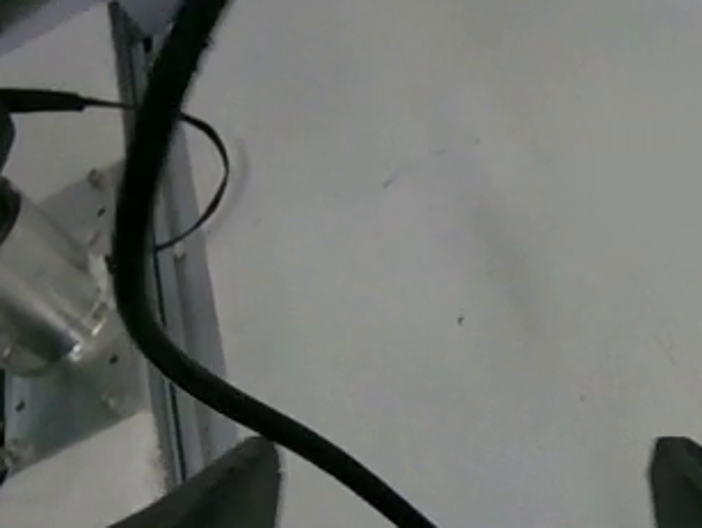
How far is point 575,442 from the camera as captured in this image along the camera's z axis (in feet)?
1.205

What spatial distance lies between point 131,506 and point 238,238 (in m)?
0.162

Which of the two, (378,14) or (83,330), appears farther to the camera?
(378,14)

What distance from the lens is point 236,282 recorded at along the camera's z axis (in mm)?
513

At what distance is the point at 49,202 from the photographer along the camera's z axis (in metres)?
0.608

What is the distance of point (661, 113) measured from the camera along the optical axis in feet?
1.468

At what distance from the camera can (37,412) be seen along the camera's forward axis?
1.661 ft

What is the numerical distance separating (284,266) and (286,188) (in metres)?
0.057

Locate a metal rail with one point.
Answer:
[200,444]

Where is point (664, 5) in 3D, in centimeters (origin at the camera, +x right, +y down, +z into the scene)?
(17.5, -14.5, 49.1)

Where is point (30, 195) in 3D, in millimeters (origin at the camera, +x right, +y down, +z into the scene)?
(-207, -44, 623)

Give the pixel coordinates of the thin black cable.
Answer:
[225,170]

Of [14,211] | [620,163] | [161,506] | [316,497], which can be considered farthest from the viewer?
[14,211]

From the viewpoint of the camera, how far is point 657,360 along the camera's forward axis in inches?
14.64

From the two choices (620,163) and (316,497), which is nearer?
(316,497)

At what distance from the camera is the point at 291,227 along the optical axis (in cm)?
51.8

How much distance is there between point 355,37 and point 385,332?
0.232 meters

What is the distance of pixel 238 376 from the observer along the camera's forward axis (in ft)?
1.551

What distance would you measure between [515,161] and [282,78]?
195 mm
